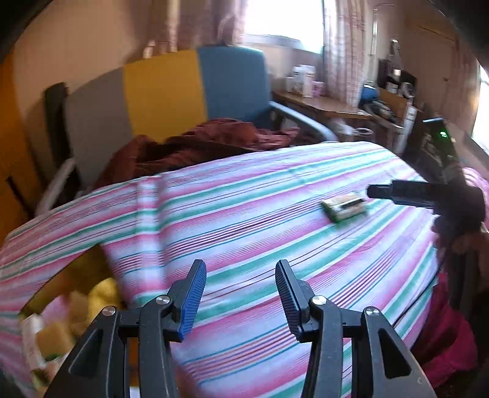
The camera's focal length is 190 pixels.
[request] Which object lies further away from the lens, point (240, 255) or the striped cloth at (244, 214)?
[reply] The striped cloth at (244, 214).
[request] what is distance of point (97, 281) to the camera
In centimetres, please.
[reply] 22.8cm.
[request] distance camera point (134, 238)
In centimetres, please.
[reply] 29.2cm.
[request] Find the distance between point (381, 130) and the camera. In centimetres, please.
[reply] 143.3cm.
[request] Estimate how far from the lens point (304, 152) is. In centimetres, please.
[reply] 49.7cm.
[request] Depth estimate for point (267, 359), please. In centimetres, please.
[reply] 16.7cm.
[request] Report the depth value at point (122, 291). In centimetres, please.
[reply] 18.5cm.
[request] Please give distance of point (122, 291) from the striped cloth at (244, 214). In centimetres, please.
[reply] 23.2cm.
